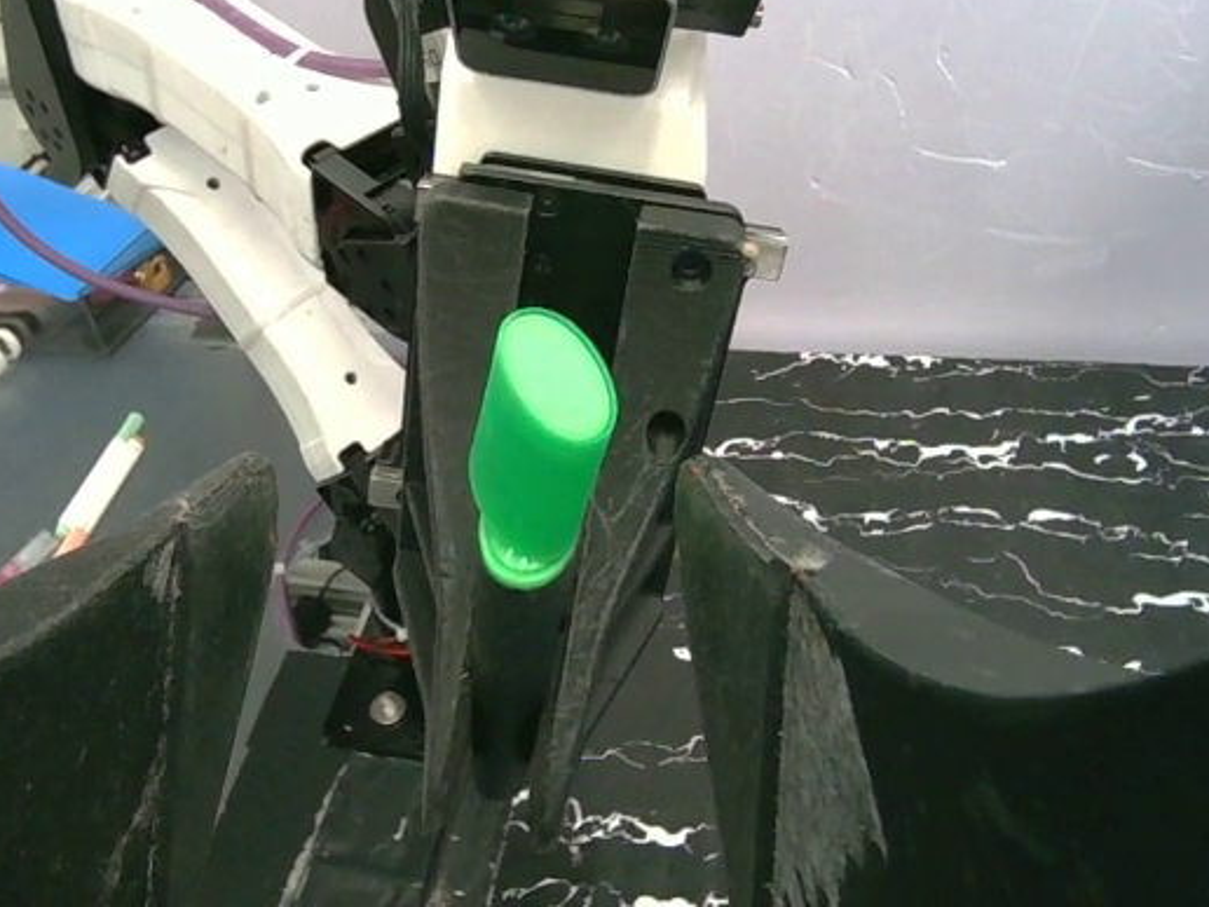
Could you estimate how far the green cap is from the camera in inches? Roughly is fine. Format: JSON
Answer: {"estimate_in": 6}
